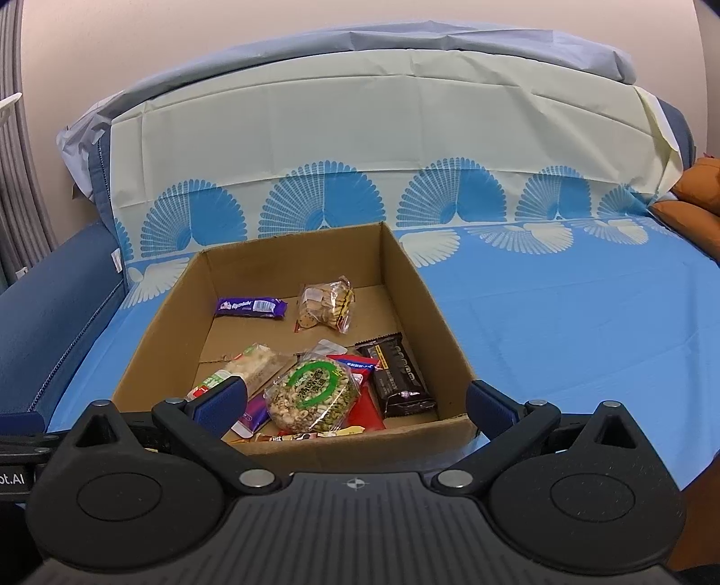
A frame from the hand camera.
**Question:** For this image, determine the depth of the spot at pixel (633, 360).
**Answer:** 34.1 cm.

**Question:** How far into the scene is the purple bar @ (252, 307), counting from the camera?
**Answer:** 47.0 cm.

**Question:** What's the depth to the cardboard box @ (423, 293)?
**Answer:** 31.2 cm.

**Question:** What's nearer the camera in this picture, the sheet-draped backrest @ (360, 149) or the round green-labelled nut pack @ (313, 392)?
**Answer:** The round green-labelled nut pack.

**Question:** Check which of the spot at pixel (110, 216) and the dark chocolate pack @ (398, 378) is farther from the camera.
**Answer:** The spot at pixel (110, 216).

